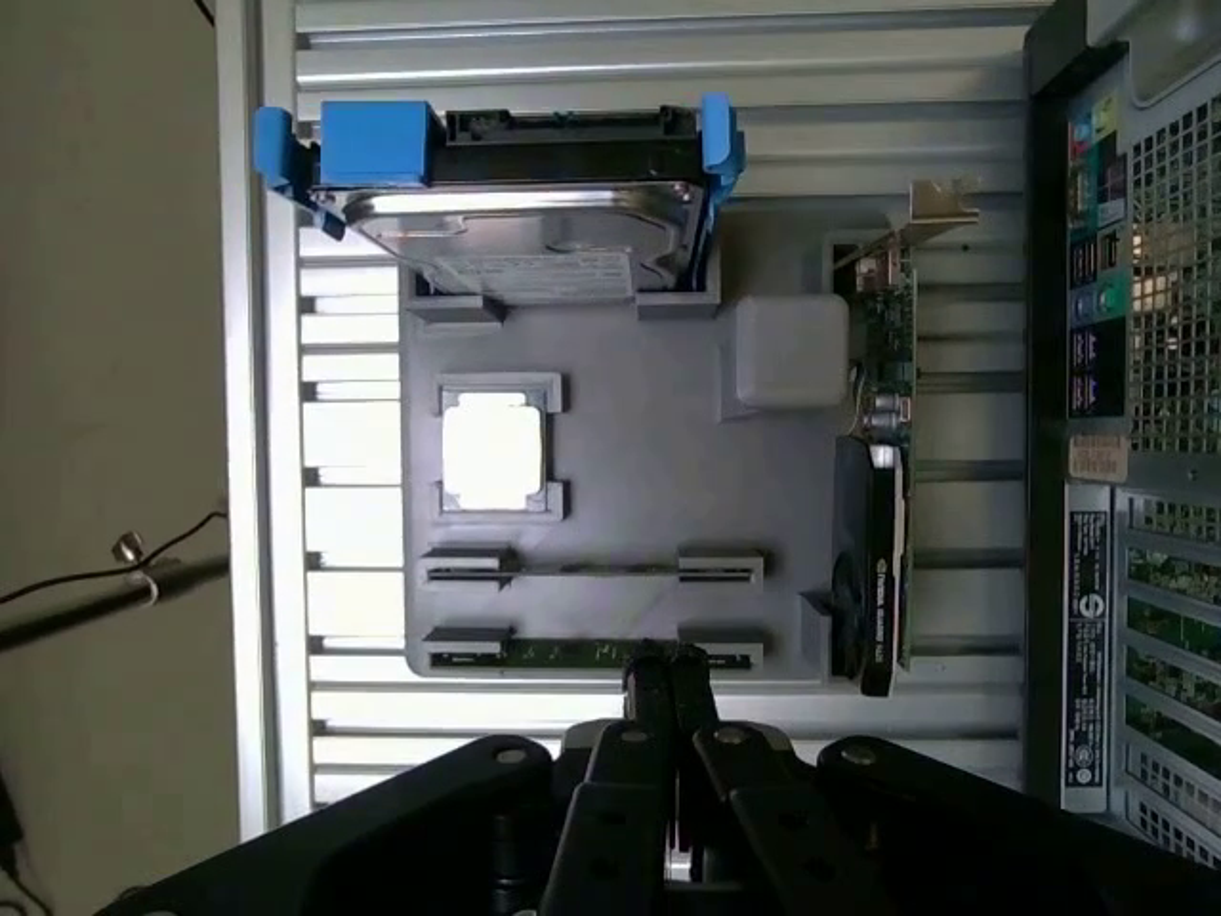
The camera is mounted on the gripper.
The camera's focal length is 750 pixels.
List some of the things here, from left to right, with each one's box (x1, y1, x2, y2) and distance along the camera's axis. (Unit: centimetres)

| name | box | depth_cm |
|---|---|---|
| hard drive | [256, 95, 744, 305] | 18.9 |
| hard drive | [830, 437, 908, 697] | 25.7 |

